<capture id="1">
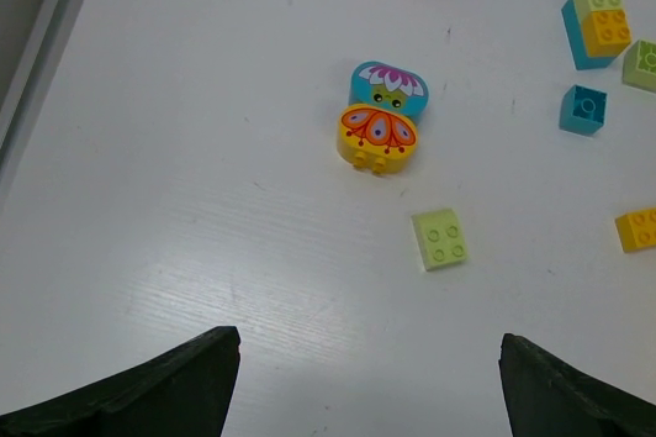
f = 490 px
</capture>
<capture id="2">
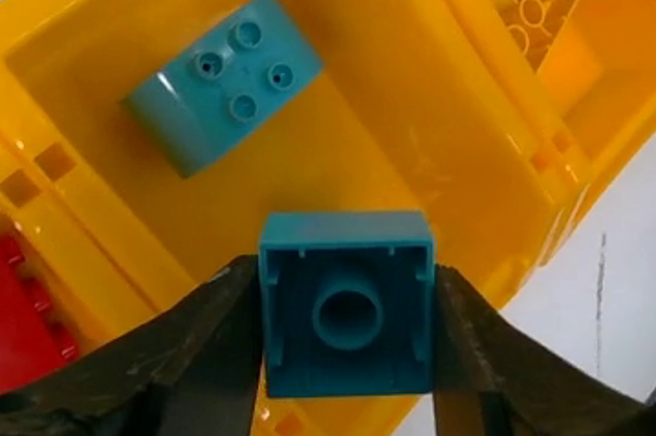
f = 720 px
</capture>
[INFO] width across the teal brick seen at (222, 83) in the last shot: 1.2 inches
